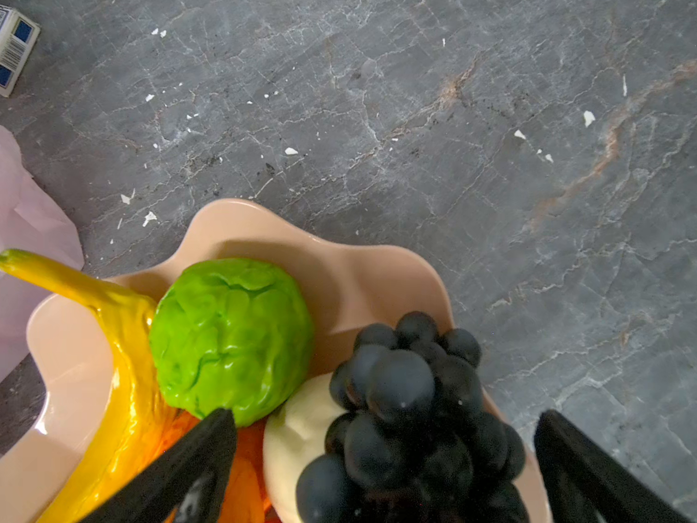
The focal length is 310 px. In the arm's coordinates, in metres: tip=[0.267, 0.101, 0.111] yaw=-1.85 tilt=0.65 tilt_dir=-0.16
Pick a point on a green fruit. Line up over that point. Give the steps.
Green fruit: at (232, 328)
Spot straight below the gripper: (383, 423)
Error right in the image ≈ -0.058 m
Error up in the image ≈ 0.026 m
Image right, in the arm's axes = (cos(yaw), sin(yaw)) = (cos(-1.85), sin(-1.85)) = (-0.276, -0.961)
Image up, in the arm's axes = (-sin(yaw), cos(yaw)) = (0.961, -0.276)
Move = error right · image right + error up · image up = -0.058 · (-0.276, -0.961) + 0.026 · (0.961, -0.276) = (0.041, 0.049) m
New position = tip + move = (0.267, 0.101) + (0.041, 0.049) = (0.308, 0.150) m
Distance to move = √(0.041² + 0.049²) = 0.064 m
Already lined up (within 0.02 m)? 0.064 ≥ 0.02, so no
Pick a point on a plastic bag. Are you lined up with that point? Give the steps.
Plastic bag: at (35, 226)
Spot straight below the gripper: (383, 423)
Error right in the image ≈ -0.251 m
Error up in the image ≈ 0.086 m
Image right, in the arm's axes = (cos(yaw), sin(yaw)) = (cos(-1.85), sin(-1.85)) = (-0.276, -0.961)
Image up, in the arm's axes = (-sin(yaw), cos(yaw)) = (0.961, -0.276)
Move = error right · image right + error up · image up = -0.251 · (-0.276, -0.961) + 0.086 · (0.961, -0.276) = (0.152, 0.217) m
New position = tip + move = (0.267, 0.101) + (0.152, 0.217) = (0.419, 0.318) m
Distance to move = √(0.152² + 0.217²) = 0.265 m
Lined up (within 0.02 m)? 0.265 ≥ 0.02, so no
